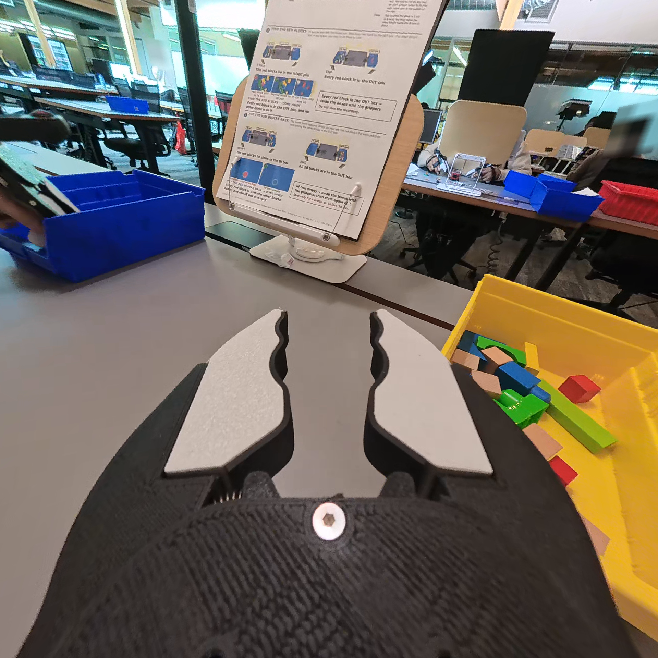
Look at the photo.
The depth at pixel column 0, row 407 is 26.2 cm.
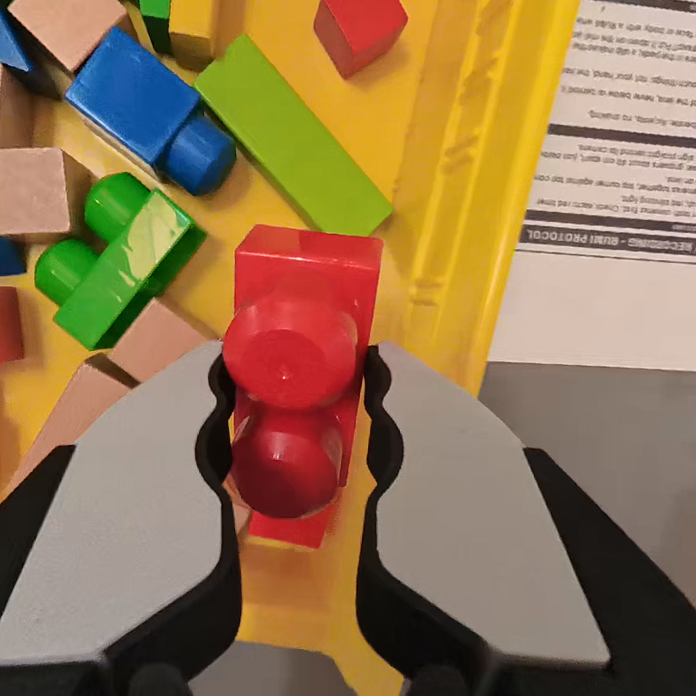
The depth at pixel column 511, row 631 is 6.5 cm.
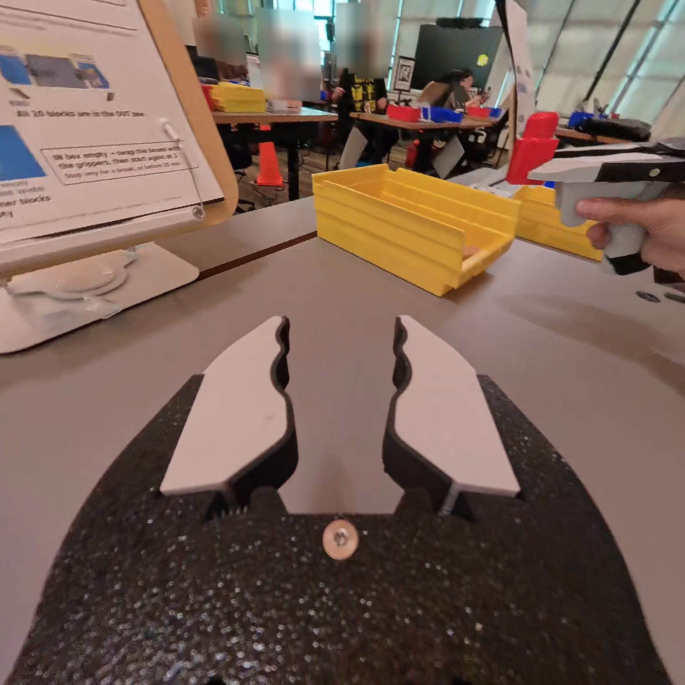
The depth at pixel column 300, row 498 is 20.6 cm.
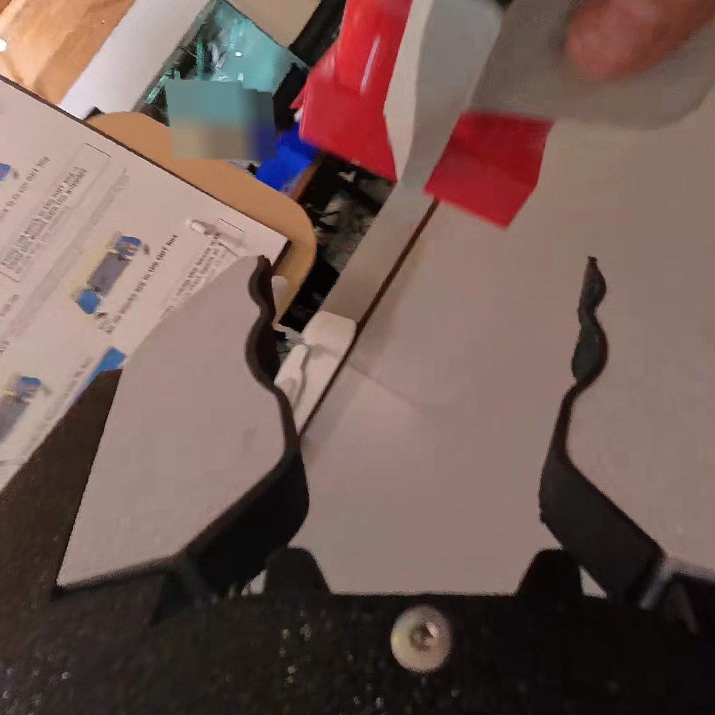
The depth at pixel column 529, row 710 is 4.7 cm.
